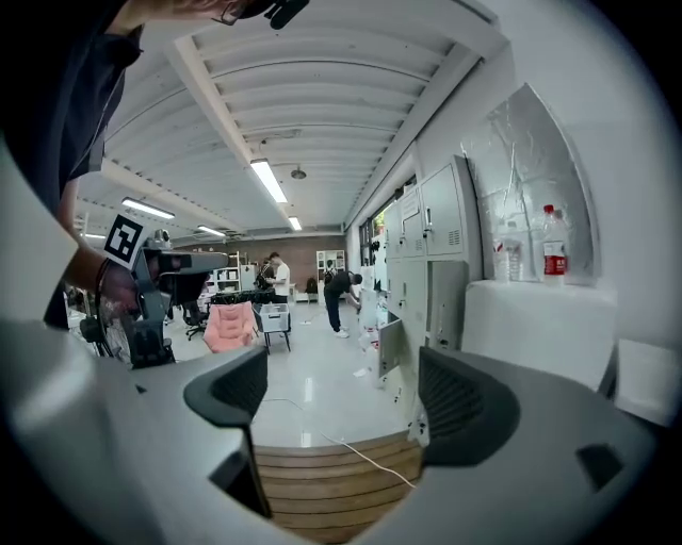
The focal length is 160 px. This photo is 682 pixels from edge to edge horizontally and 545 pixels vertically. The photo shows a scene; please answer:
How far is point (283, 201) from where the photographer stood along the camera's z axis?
2533mm

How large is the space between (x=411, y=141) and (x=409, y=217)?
3.718 feet

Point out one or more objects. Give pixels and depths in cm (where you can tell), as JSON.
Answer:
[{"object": "person", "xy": [339, 290], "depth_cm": 285.5}, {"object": "white cable", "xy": [357, 455]}, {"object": "open locker door", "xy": [445, 307], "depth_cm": 50.0}]

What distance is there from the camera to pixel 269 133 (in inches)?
53.88

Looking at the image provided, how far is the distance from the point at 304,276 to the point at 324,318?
1.713 m

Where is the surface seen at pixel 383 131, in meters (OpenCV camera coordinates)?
(0.485, -1.604, 1.480)

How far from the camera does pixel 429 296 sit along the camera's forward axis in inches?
33.31

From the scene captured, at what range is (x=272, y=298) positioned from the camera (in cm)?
297.9

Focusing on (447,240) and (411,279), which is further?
(411,279)

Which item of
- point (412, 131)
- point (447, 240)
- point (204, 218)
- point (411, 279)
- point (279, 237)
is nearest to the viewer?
point (447, 240)

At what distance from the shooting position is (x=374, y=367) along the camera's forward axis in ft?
5.041

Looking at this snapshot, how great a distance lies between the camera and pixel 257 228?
185.94 inches

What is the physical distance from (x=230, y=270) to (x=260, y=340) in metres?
3.223

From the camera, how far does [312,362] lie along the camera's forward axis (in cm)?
207.3

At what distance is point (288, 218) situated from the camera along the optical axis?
142.27 inches

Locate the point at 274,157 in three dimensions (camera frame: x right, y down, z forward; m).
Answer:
(-0.881, -1.515, 1.792)

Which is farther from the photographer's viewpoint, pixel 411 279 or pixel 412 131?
pixel 412 131

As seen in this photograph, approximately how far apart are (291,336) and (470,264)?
3.034 metres
